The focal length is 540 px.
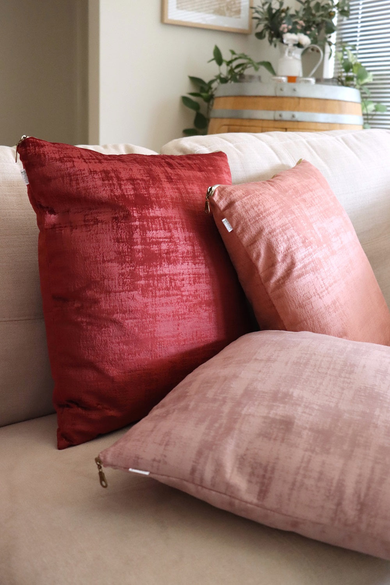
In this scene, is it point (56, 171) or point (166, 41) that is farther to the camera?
point (166, 41)

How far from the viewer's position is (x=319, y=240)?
834mm

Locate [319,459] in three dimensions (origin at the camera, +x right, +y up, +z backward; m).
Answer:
(0.12, -0.16, -0.50)

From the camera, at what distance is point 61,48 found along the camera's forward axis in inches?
130

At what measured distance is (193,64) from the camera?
8.50 feet

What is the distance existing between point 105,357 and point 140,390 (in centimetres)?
7

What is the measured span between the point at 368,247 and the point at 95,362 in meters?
0.75

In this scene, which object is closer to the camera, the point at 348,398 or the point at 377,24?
the point at 348,398

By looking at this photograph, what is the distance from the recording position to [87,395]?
705mm

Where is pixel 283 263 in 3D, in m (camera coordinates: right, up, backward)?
(0.13, 0.04, -0.78)

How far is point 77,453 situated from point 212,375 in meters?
0.22

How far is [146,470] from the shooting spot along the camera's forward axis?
546 millimetres

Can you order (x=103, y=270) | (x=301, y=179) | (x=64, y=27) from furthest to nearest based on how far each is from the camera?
(x=64, y=27), (x=301, y=179), (x=103, y=270)

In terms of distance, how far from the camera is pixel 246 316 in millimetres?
851

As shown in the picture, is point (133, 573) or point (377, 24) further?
point (377, 24)

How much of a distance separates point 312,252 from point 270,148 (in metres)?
0.39

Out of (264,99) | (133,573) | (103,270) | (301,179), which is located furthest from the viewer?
(264,99)

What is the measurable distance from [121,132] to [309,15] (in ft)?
3.18

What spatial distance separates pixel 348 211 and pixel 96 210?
0.66 meters

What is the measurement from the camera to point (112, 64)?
2389mm

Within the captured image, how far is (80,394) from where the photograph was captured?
70 cm

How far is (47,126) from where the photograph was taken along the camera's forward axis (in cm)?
336

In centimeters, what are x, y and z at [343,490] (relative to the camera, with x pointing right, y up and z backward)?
(13, -18, -49)
